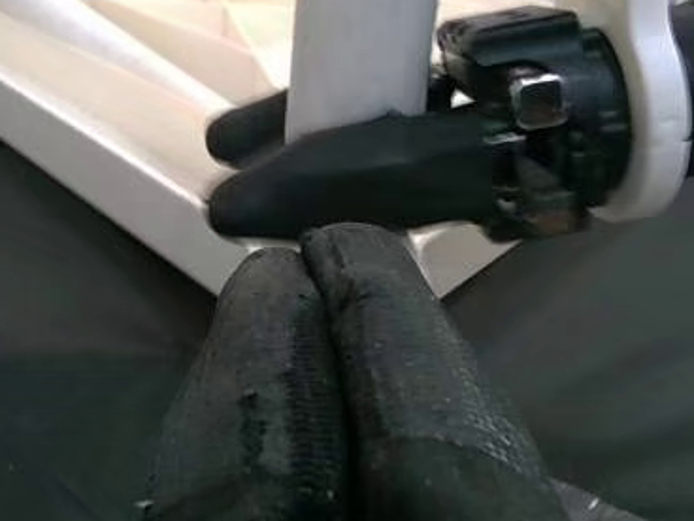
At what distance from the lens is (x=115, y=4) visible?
16.77 inches

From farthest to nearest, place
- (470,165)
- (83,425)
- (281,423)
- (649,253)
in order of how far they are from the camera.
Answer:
(649,253) > (83,425) > (470,165) > (281,423)

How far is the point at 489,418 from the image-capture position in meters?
0.065

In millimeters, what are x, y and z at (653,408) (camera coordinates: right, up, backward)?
(101, -49, -277)

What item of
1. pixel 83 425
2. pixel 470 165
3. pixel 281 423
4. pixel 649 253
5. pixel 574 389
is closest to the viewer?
pixel 281 423

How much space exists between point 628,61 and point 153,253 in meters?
0.196

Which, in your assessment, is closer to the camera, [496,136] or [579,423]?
[496,136]

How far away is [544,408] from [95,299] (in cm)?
16.5

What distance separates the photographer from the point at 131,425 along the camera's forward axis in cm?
24.2

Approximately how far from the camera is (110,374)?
0.257 m

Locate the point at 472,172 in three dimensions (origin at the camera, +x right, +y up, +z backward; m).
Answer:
(0.030, 0.021, -0.188)

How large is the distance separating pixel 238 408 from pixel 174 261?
0.778 feet

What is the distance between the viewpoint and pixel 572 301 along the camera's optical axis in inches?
12.67

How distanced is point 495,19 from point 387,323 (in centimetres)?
14.7

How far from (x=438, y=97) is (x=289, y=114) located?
0.041m

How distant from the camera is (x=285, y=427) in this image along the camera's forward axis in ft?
0.204

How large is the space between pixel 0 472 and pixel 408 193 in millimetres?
144

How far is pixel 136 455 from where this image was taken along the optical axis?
0.763 feet

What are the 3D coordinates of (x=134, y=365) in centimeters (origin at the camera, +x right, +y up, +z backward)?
(-7.3, -3.6, -26.3)

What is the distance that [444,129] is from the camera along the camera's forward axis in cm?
18.7

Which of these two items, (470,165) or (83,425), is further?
(83,425)

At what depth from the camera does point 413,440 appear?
6.2 cm
